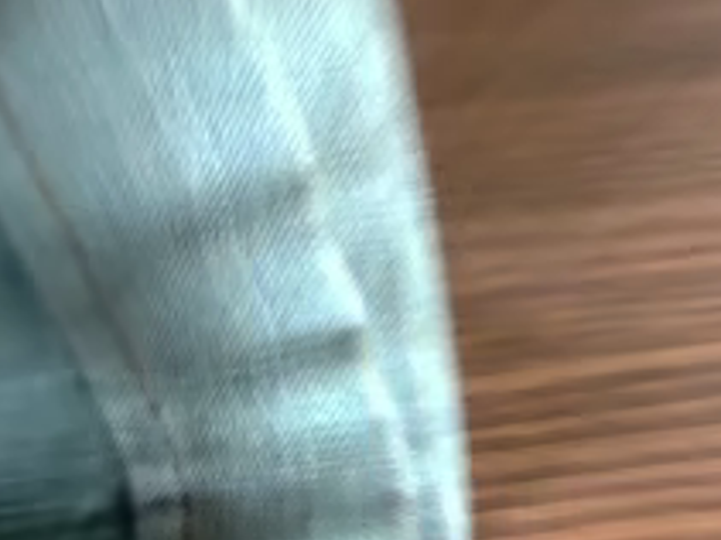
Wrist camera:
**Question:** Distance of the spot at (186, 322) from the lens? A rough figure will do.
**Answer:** about 13 centimetres

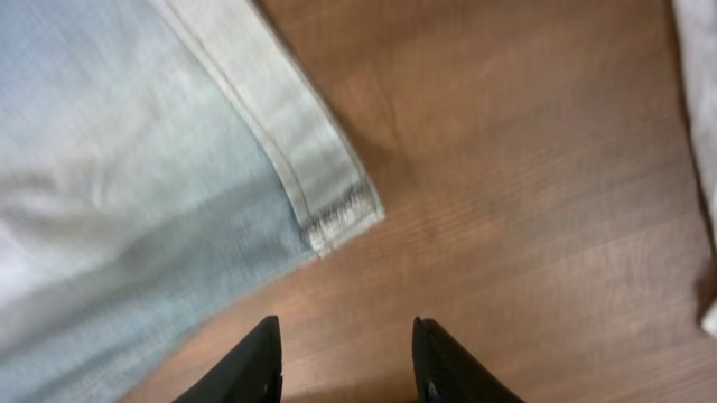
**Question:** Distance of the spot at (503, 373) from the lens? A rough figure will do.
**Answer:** about 20 centimetres

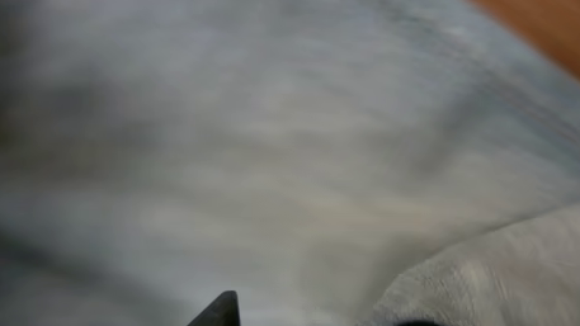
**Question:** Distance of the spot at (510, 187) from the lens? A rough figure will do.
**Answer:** about 16 centimetres

